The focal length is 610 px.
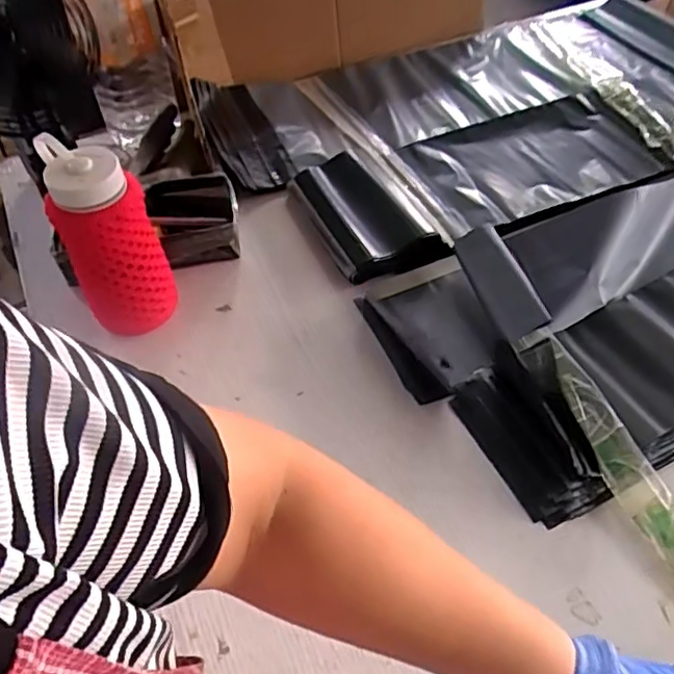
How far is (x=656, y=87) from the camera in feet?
3.185

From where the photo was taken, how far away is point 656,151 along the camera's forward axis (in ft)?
2.839

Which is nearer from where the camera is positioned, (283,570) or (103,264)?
(283,570)

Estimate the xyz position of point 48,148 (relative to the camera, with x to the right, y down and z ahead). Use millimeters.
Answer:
(-286, -187, 606)

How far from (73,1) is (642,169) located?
0.801 meters

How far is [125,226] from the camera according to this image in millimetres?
604

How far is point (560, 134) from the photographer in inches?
35.43

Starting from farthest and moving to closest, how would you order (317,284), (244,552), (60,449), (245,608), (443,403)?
(317,284) > (443,403) > (245,608) > (244,552) > (60,449)

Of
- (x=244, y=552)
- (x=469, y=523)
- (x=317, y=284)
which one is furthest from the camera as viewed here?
(x=317, y=284)

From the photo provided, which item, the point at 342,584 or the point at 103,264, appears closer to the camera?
the point at 342,584

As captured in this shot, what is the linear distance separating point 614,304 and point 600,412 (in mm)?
154

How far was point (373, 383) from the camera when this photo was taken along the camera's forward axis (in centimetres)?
65.9

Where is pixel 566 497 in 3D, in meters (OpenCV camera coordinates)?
(0.214, 0.150, 0.570)

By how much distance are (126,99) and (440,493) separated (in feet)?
2.259

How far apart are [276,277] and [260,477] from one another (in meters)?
0.459

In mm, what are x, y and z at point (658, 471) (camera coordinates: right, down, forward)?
(312, 131, 592)

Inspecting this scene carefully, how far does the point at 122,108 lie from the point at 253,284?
0.368 meters

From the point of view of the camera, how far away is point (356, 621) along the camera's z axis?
340mm

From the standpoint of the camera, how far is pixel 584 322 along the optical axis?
0.696 m

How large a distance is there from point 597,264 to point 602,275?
1.3cm

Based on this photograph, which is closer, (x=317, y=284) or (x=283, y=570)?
(x=283, y=570)

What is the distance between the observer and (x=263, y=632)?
50.9 cm

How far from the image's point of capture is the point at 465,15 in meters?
1.061
